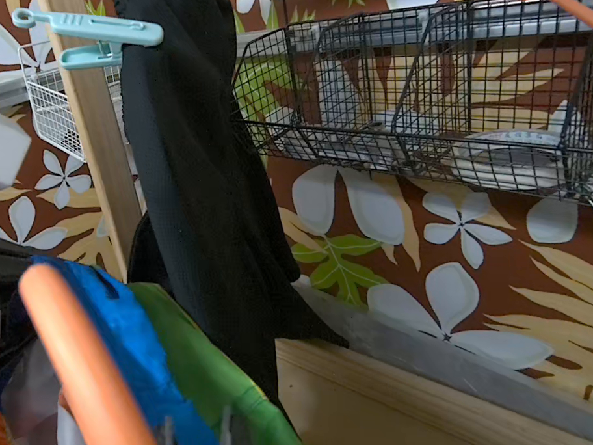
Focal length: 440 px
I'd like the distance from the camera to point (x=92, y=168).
It's roughly 453 mm from the lens.

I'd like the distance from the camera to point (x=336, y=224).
It's roughly 735 mm from the lens.

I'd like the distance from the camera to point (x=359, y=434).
It's roughly 540 mm from the lens.

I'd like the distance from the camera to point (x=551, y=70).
It's roughly 488 mm from the lens.

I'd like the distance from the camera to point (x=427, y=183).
It's roughly 618 mm from the lens.

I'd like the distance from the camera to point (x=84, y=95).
It's roughly 423 mm from the lens.

